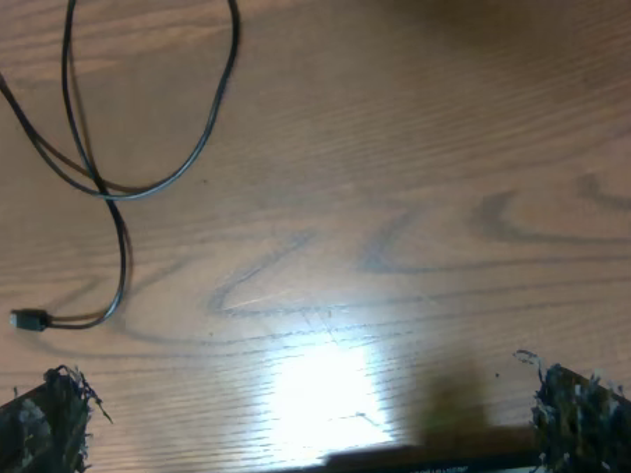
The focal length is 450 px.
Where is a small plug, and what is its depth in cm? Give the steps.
Position in the image: (30, 320)
Endpoints: (10, 317), (49, 321)
Size in pixels = √((49 − 10)² + (321 − 317)²) = 39 px
Physical size ≈ 3.7 cm
Depth = focal length × physical size / size in pixels = 450 × 3.7 / 39 = 42.7 cm
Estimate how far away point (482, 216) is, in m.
0.350
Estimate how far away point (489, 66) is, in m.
0.339
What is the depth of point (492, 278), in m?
0.353
